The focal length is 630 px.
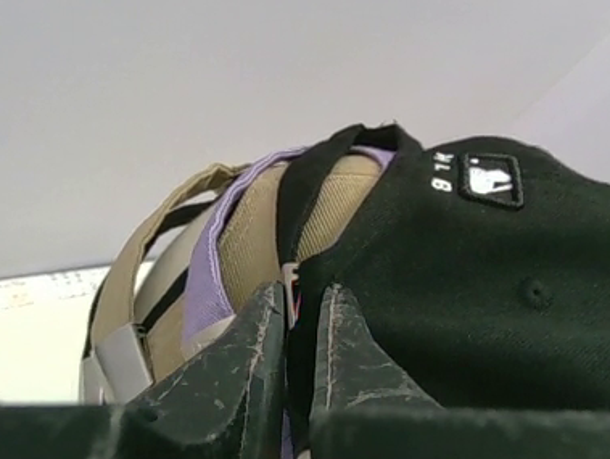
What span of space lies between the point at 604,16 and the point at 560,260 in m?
0.744

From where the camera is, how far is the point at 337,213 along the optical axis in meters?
0.162

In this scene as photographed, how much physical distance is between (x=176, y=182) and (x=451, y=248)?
498 mm

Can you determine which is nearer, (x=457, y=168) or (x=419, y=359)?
(x=419, y=359)

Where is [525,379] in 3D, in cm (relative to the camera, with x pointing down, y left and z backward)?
(3.5, -5.2, -14.7)

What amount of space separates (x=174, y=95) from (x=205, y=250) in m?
0.384

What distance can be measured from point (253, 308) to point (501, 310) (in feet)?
0.215

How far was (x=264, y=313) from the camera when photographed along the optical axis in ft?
0.400

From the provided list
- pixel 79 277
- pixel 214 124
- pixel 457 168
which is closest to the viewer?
pixel 457 168

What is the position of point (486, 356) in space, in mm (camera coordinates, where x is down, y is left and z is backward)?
(30, -43, -147)

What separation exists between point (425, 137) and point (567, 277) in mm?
674

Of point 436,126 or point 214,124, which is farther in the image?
point 436,126

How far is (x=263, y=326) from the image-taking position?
0.114m

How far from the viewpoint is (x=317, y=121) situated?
66.2cm

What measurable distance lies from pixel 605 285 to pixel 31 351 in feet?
1.744

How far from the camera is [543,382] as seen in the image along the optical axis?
0.147 meters

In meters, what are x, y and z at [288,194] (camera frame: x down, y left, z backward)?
(-0.009, 0.004, -0.166)

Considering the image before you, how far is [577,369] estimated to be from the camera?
147 mm

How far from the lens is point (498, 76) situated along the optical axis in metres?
0.777

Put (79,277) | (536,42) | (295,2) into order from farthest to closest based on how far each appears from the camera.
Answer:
(536,42)
(79,277)
(295,2)

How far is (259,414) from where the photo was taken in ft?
0.247

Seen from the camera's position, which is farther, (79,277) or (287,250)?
(79,277)

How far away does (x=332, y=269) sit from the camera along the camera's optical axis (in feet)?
0.492
